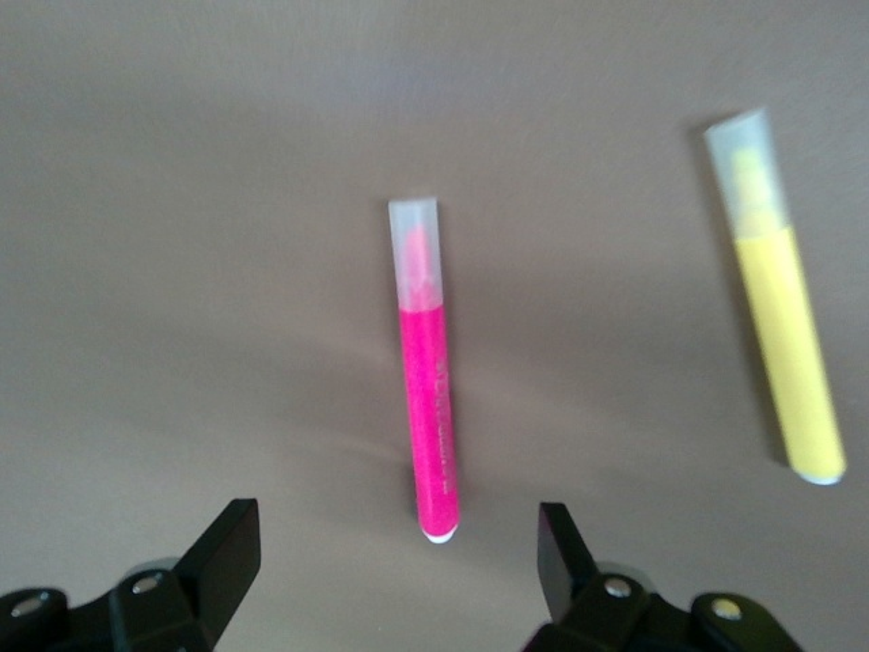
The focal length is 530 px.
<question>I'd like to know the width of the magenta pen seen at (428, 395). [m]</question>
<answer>0.017 metres.</answer>
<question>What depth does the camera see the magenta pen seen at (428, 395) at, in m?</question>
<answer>0.186 metres.</answer>
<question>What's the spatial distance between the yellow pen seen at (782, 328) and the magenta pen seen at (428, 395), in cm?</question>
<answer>11.9 centimetres.</answer>
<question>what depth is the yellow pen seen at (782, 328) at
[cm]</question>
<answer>17.0 centimetres.</answer>
